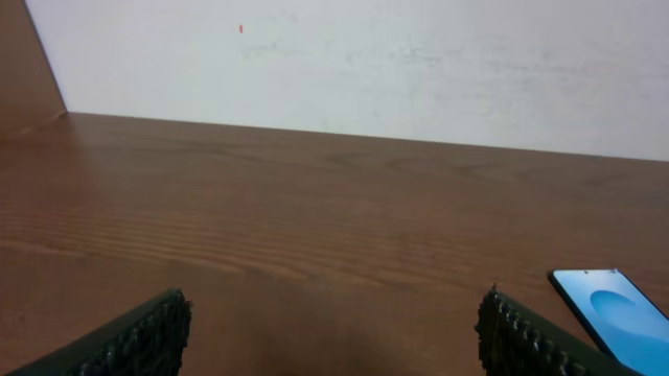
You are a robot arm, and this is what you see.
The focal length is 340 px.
(1) sideways move needed to align with the phone?
(A) 0.245 meters to the right (B) 0.245 meters to the left
Solution: (A) 0.245 meters to the right
(2) The phone: still ahead of the fingertips after they advance 0.07 meters in the direction they face?
(A) Yes (B) No
Solution: (A) Yes
(3) camera image wise should i go up or down to be aiming at the phone
(A) down (B) up
Solution: (A) down
